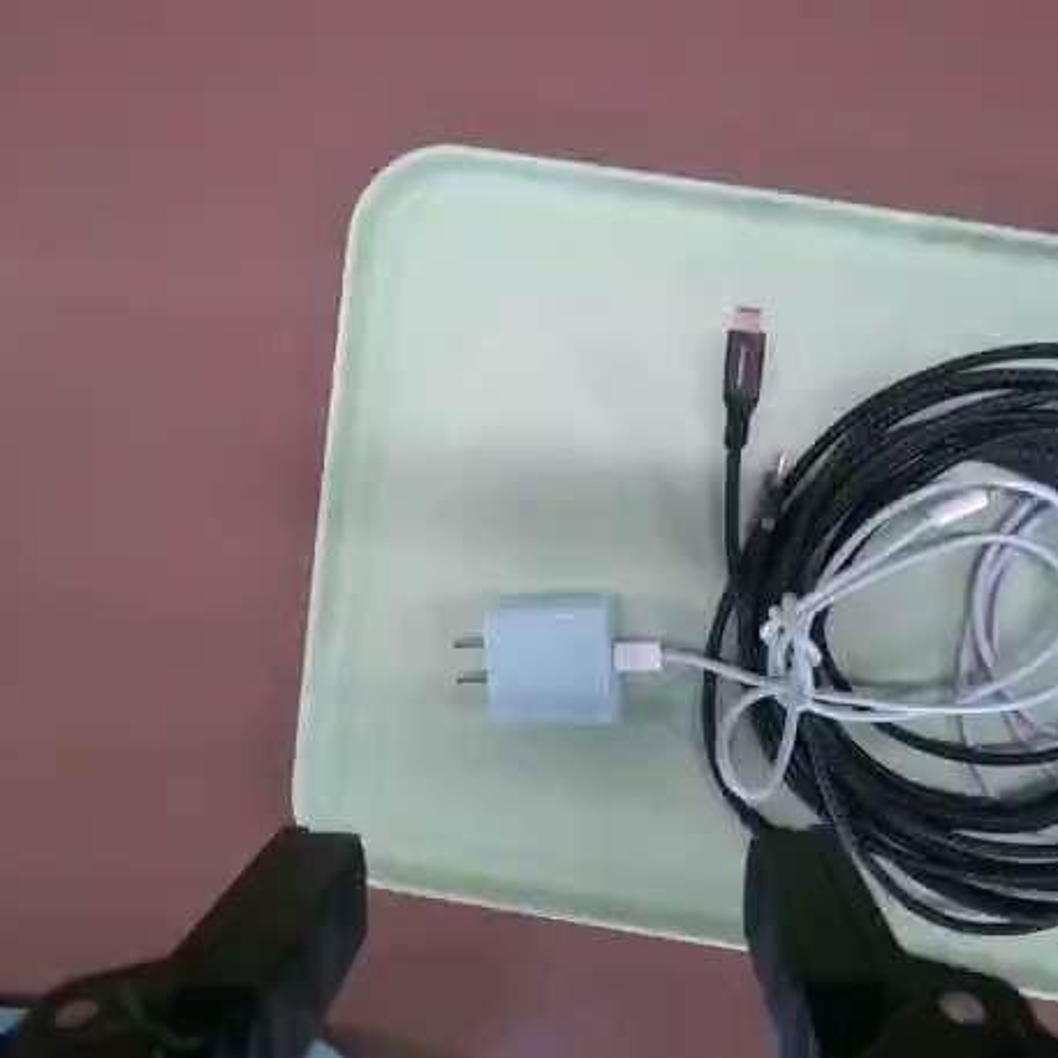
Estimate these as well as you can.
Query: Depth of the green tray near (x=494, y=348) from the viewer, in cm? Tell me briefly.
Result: It's 31.4 centimeters away.
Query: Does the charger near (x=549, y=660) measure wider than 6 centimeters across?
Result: no
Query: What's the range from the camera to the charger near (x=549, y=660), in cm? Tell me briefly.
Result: I'd say 31.5 centimeters.
